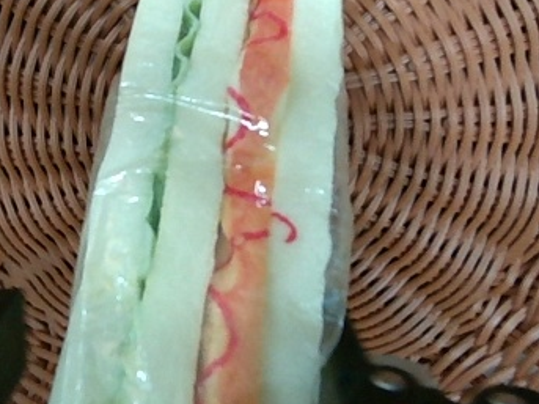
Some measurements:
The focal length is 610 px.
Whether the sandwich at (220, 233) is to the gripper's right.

Yes.

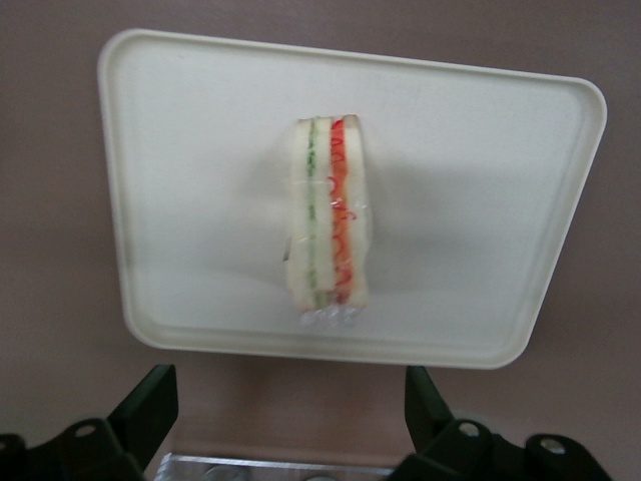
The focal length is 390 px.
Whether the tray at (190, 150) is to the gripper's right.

No.

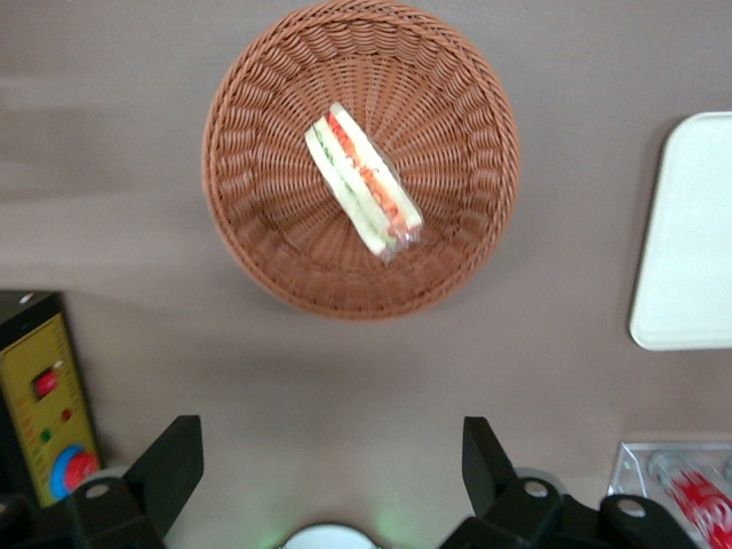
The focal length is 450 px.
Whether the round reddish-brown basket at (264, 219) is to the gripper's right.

No.

